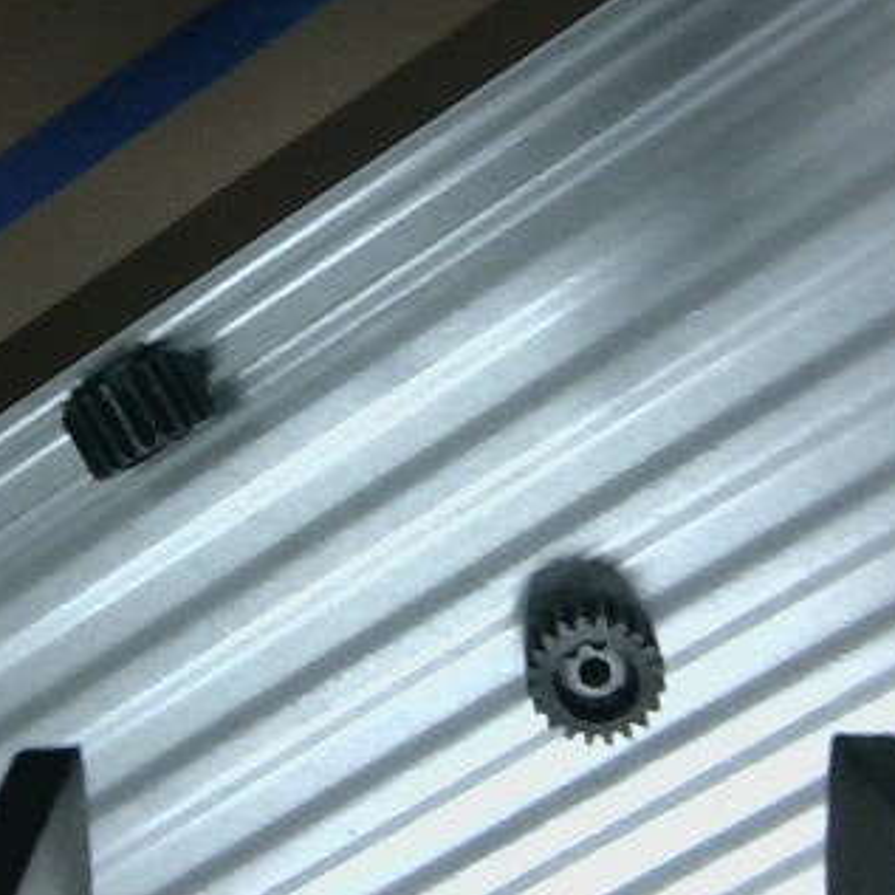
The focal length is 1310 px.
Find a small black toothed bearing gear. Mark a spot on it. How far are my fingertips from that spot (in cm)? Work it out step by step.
Where the fingertips would meet: pixel (449, 780), depth ≈ 16.0 cm
Small black toothed bearing gear: pixel (594, 676), depth ≈ 21.1 cm
Forward = object depth - fingertip depth = 21.1 - 16.0 = 5.1 cm
Right of the fingertips ≈ 2.7 cm
Down from the fingertips ≈ 0.2 cm
Total distance = sqrt(forward^2 + right^2 + down^2) = sqrt(5.1^2 + 2.7^2 + 0.2^2) = 5.8 cm
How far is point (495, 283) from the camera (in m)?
0.209
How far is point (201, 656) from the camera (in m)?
0.223
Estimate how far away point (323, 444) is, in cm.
21.5
